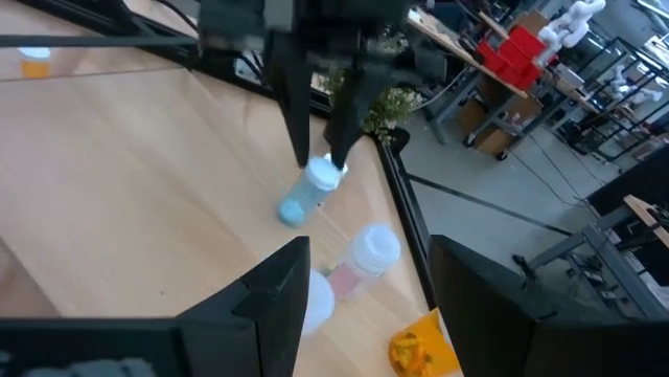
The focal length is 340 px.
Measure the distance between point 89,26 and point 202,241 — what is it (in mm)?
494

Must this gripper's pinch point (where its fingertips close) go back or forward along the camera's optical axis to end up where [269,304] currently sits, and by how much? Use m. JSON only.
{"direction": "back", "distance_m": 0.046}

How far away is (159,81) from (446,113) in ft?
10.990

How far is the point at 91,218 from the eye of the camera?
20.3 centimetres

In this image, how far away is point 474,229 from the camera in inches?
96.86

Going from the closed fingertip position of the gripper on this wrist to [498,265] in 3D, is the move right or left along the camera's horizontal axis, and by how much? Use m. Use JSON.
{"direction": "right", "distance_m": 0.029}

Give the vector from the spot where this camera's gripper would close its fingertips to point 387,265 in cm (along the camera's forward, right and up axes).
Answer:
(12.0, 2.4, -3.2)

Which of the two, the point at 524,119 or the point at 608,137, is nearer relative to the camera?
the point at 524,119

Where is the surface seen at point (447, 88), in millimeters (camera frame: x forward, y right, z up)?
(3308, 1099, 997)

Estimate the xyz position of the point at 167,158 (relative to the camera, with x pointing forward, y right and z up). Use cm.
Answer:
(26.1, -13.0, 2.4)

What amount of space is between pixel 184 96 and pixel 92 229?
6.29 inches

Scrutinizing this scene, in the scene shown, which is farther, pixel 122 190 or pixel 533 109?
pixel 533 109

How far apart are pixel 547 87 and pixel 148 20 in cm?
360.7

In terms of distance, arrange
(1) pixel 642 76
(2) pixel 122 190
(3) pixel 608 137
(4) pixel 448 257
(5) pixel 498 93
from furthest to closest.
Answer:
1. (3) pixel 608 137
2. (1) pixel 642 76
3. (5) pixel 498 93
4. (2) pixel 122 190
5. (4) pixel 448 257

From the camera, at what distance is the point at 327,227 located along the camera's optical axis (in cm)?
30.3

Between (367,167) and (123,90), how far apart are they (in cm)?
47.0

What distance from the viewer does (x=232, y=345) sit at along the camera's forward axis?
48mm

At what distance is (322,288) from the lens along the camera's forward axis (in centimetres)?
17.7

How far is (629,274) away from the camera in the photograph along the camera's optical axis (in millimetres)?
2015

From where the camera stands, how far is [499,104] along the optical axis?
3218 mm

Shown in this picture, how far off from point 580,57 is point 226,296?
17.576 feet

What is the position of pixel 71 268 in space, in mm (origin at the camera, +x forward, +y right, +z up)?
(181, -143, -42)

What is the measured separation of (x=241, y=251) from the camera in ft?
0.795

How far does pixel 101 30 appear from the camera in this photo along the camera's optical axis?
52.2 centimetres

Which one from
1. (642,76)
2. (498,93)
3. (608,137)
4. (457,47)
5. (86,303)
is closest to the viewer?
(86,303)

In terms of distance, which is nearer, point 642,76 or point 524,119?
point 524,119

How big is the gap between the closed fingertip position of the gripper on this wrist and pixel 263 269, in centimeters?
4.1
